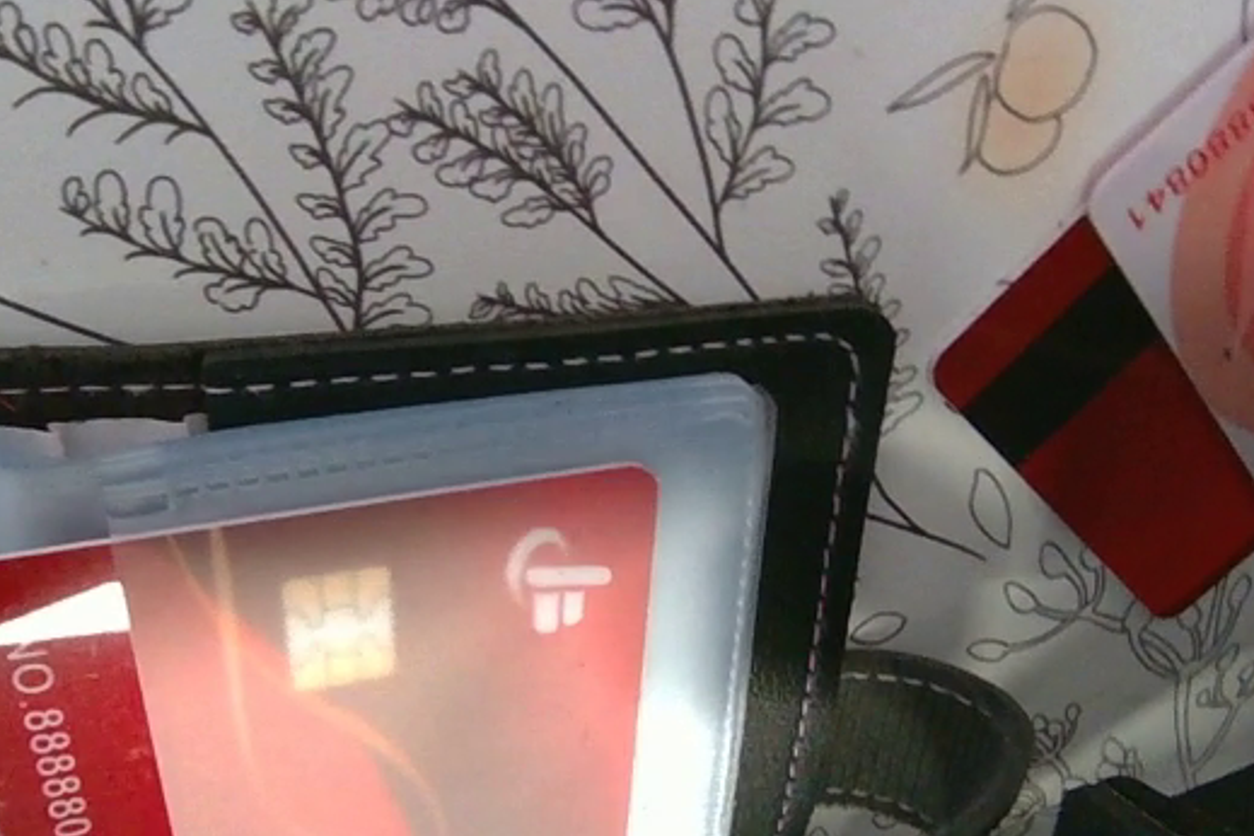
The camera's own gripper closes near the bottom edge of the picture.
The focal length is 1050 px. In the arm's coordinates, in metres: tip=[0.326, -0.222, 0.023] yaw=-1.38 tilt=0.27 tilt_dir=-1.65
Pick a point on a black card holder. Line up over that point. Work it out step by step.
Black card holder: pixel (805, 349)
Where the gripper would land: (566, 821)
Error right in the image: about 0.025 m
Error up in the image: about 0.040 m
Image right, in the arm's axes = (cos(yaw), sin(yaw)) = (cos(-1.38), sin(-1.38)) = (0.190, -0.982)
Image up, in the arm's axes = (-sin(yaw), cos(yaw)) = (0.982, 0.190)
Move = error right * image right + error up * image up = 0.025 * (0.190, -0.982) + 0.040 * (0.982, 0.190) = (0.044, -0.017) m
Goal = tip + move = (0.326, -0.222) + (0.044, -0.017) = (0.370, -0.239) m
Length of the move = sqrt(0.044^2 + (-0.017)^2) = 0.047 m
Lined up to begin with (within 0.02 m)? 0.047 >= 0.02, so no
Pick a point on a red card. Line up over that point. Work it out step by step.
Red card: pixel (329, 682)
Where the gripper would land: (566, 821)
Error right in the image: about -0.018 m
Error up in the image: about 0.022 m
Image right, in the arm's axes = (cos(yaw), sin(yaw)) = (cos(-1.38), sin(-1.38)) = (0.190, -0.982)
Image up, in the arm's axes = (-sin(yaw), cos(yaw)) = (0.982, 0.190)
Move = error right * image right + error up * image up = -0.018 * (0.190, -0.982) + 0.022 * (0.982, 0.190) = (0.018, 0.022) m
Goal = tip + move = (0.326, -0.222) + (0.018, 0.022) = (0.344, -0.200) m
Length of the move = sqrt(0.018^2 + 0.022^2) = 0.028 m
Lined up to begin with (within 0.02 m)? 0.028 >= 0.02, so no
